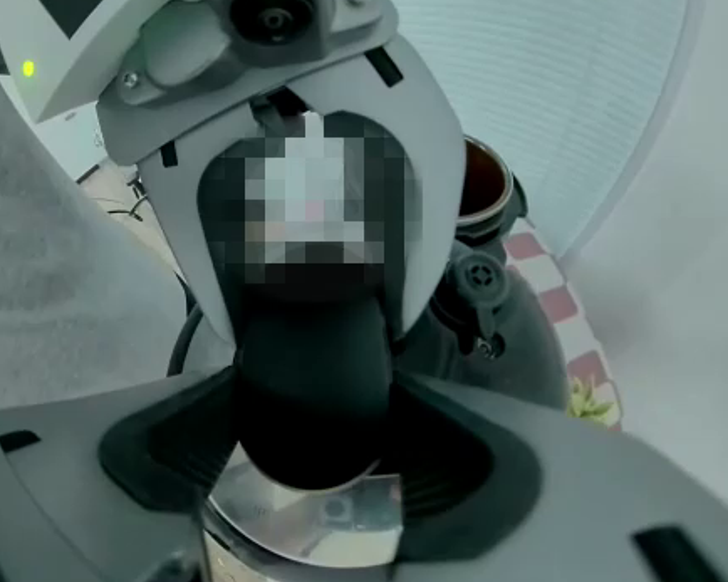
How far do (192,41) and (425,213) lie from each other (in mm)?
102

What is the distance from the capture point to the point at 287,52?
0.056m

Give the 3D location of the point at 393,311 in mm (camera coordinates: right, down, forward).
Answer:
(13, 9, 115)

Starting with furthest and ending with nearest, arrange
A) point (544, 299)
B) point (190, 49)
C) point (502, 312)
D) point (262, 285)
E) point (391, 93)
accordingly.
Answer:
point (544, 299) → point (502, 312) → point (262, 285) → point (391, 93) → point (190, 49)

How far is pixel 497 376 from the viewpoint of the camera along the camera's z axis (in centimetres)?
10.8

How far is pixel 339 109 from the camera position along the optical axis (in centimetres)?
7.5

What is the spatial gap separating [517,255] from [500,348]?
47.3 cm

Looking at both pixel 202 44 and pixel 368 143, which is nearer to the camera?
pixel 202 44

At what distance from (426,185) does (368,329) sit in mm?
59

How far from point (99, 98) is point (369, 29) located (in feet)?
0.364

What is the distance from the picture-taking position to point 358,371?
8.5 cm

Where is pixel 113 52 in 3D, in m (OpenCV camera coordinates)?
(-0.079, -0.077, 0.035)

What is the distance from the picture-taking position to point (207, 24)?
0.131 ft

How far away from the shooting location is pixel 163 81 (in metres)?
0.047

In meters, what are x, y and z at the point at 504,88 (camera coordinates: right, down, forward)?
(0.326, -0.418, 0.428)

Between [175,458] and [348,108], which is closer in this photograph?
[175,458]

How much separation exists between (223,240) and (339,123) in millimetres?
68

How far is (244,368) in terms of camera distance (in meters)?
0.081

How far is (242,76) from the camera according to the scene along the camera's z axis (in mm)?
61

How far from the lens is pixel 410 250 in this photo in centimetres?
10.5

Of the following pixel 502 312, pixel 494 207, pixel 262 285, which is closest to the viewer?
pixel 262 285

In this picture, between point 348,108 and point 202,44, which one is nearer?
point 202,44
